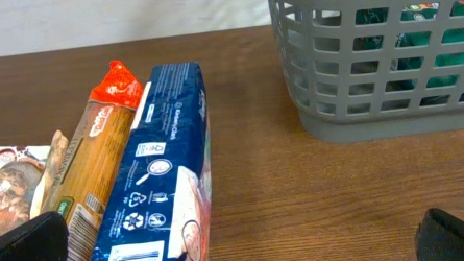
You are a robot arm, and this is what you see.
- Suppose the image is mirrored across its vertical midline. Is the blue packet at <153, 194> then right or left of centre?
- right
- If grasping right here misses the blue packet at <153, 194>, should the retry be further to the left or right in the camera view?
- left
